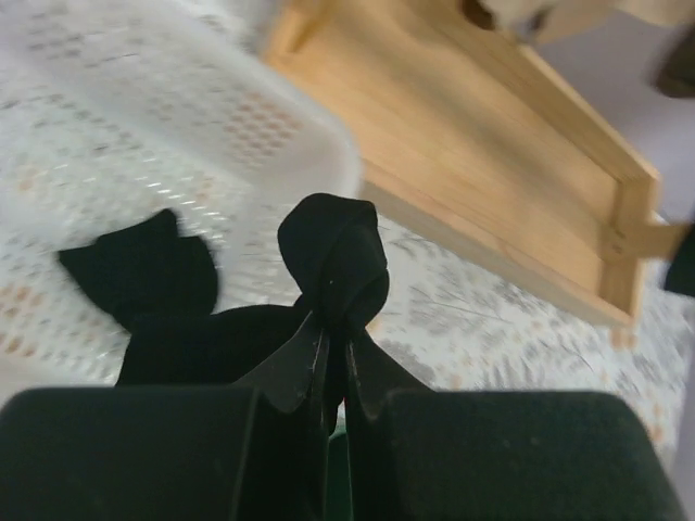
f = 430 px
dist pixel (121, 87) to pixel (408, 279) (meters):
0.303
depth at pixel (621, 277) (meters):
0.588
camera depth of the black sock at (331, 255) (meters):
0.126
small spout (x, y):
not in view
